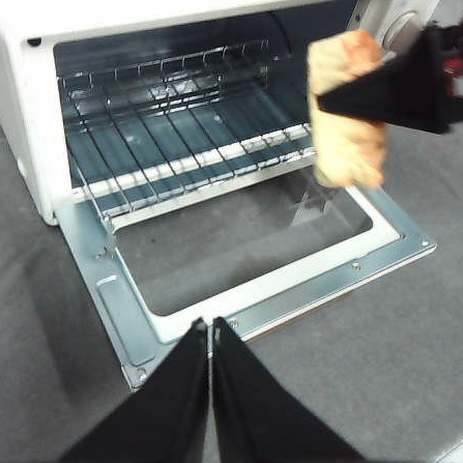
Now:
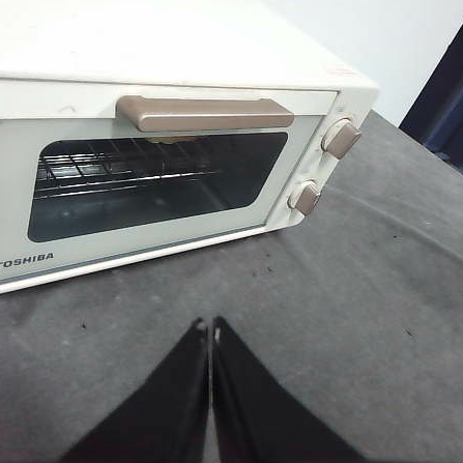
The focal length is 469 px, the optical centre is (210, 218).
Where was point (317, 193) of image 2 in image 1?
hidden
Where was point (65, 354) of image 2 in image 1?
[138, 267]
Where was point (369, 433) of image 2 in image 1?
[424, 333]
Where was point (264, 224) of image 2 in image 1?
hidden
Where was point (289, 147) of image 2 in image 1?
hidden
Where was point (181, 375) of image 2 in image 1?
on the gripper
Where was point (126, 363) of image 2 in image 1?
[191, 273]
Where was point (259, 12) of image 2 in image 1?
out of view
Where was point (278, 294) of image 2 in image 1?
[340, 203]
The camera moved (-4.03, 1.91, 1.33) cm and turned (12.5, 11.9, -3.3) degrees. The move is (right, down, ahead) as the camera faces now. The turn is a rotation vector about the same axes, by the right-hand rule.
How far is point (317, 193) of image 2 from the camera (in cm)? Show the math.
Same point in image 1: hidden, so can't triangulate
Depth ≈ 49.1 cm
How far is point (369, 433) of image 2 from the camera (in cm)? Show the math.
Same point in image 1: (424, 333)
Lens distortion: small
Corrected for the turn = (424, 333) rotated by (-12.5, -11.9, 3.3) degrees = (317, 447)
Parallax in x = 317 - 369 = -52 px
Pixels from centre = 317 - 210 = 107 px
Depth = (focal length · move right - pixels from centre · move ahead) / parallax = (469 · (-4.03) - 107 · 1.33) / (-52) = (-1890.07 - 142.31) / (-52) = -2032.38 / (-52) = 39.1 cm
